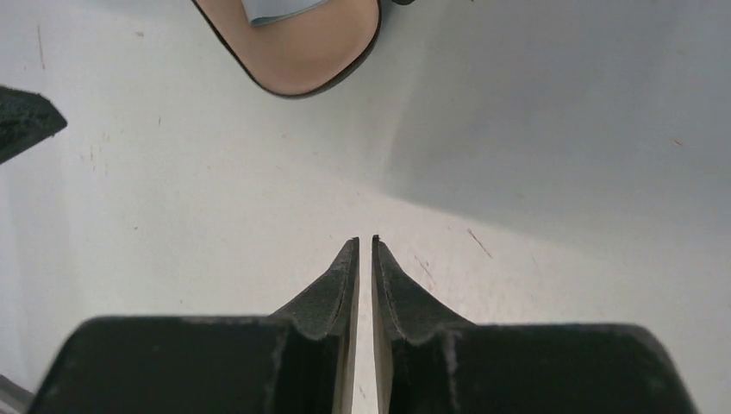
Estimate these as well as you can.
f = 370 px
How far off is the point at (680,53) from whoever took this picture? Give it in centimetres. Answer: 12.5 centimeters
distance from camera to the point at (459,164)? Give it in centimetres. Answer: 15.9 centimeters
is the point at (221,311) nearer to camera compared to the point at (509,209) Answer: nope
Is the camera more than 10 centimeters away from the point at (89,21)? Answer: yep
In terms of distance to the camera, which is greater: the point at (259,309) or the point at (588,208)? Answer: the point at (259,309)
I want to know how far the point at (221,311) is from the point at (89,21). Give it in centimetres. Answer: 18.6 centimeters
